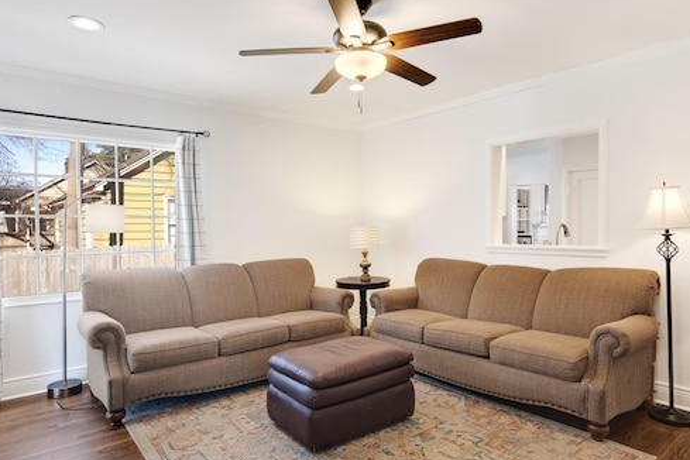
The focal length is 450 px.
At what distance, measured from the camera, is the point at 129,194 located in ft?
14.6

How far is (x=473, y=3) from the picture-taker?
8.52ft

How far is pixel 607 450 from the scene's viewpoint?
2591 millimetres

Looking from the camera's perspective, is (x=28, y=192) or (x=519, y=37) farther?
(x=28, y=192)

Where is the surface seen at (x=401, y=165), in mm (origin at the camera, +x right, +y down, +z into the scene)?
(676, -762, 5353)

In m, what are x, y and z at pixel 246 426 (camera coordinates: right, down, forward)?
(-0.65, 1.29, 3.03)

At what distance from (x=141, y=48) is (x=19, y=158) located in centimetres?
158

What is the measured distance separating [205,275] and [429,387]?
86.6 inches

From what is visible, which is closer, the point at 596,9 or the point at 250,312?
the point at 596,9

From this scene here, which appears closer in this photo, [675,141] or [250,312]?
[675,141]

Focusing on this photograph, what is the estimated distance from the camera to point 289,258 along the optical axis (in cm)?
487

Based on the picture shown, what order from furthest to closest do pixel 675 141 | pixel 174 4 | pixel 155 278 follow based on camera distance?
1. pixel 155 278
2. pixel 675 141
3. pixel 174 4

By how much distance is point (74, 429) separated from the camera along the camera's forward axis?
3081 mm

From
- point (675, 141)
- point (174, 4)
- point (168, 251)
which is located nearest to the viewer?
point (174, 4)

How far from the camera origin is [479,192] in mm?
4500

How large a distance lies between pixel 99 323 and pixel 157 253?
1516 millimetres

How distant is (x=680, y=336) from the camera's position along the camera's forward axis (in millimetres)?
3164

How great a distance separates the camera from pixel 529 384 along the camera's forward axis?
119 inches

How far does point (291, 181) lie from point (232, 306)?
68.7 inches

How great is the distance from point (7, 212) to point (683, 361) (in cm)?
536

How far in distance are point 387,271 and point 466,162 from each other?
5.49 feet

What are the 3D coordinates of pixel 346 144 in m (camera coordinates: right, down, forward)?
(0.03, -1.09, 5.80)

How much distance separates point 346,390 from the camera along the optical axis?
8.95ft
